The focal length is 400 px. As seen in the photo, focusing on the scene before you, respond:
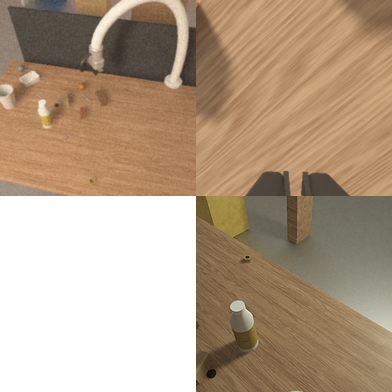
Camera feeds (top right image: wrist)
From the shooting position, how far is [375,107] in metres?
0.21

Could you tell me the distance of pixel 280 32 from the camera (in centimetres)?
18.9

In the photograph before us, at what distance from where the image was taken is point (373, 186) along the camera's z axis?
240mm

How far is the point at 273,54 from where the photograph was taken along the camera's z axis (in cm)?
19.4
